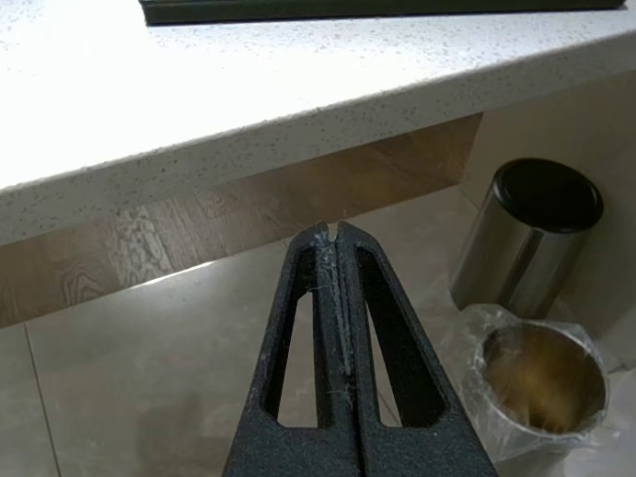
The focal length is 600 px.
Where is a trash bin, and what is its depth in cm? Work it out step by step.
Pixel: (540, 214)
Edge pixels: (475, 220), (571, 262)
Apparent span = √((571 − 475)² + (262 − 220)²) = 105 px
True span ≈ 19.4 cm
Depth = focal length × true span / apparent span = 600 × 19.4 / 105 = 110.9 cm
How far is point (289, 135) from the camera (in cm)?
34.1
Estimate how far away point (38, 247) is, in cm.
141.4
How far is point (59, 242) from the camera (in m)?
1.431
